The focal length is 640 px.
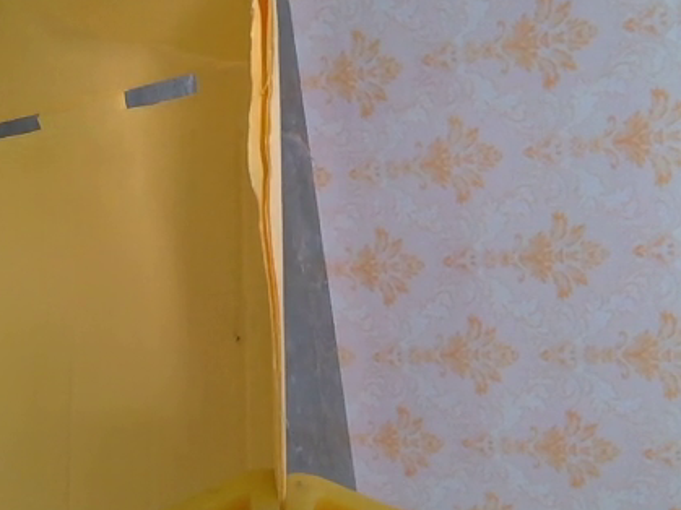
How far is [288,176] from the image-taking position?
0.418 meters

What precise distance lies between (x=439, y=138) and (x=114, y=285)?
35.0cm

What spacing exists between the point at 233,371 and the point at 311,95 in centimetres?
37.4

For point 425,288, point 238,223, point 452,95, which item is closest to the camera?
point 238,223

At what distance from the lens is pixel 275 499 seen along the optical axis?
0.080 metres

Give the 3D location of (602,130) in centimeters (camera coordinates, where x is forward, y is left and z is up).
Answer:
(42.1, -16.6, 7.9)

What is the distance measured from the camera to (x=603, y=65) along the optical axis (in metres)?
0.413

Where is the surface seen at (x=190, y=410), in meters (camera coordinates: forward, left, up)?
(0.125, 0.030, -0.031)

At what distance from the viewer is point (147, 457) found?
126 mm

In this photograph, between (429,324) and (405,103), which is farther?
(429,324)

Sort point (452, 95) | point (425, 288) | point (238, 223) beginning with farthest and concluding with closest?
point (425, 288) > point (452, 95) > point (238, 223)

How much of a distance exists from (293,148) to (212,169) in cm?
30.3

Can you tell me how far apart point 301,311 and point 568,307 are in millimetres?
184

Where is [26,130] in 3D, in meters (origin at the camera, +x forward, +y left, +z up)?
(0.142, 0.073, 0.029)

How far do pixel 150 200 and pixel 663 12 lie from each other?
37.7 cm

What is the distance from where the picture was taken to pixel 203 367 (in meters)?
0.126

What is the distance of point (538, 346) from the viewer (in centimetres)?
46.2

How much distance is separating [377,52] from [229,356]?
368 millimetres

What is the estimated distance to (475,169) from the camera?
17.67 inches

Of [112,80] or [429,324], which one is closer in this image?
[112,80]

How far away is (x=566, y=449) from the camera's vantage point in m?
0.471

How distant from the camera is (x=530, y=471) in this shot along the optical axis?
48.3 cm

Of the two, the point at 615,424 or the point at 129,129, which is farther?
the point at 615,424
